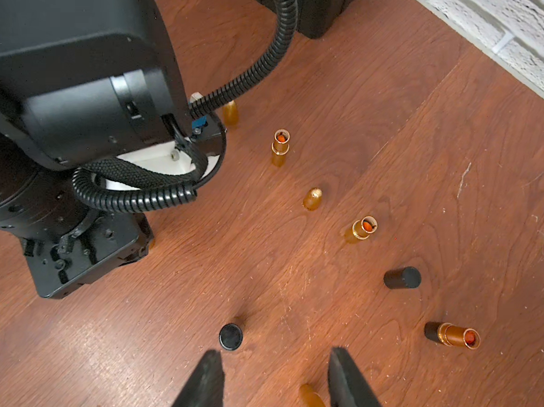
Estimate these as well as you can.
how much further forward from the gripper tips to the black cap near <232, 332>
About 0.116 m, forward only.

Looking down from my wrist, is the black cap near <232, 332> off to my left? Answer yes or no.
yes

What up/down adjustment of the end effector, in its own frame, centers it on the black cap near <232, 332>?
Go 0.120 m down.

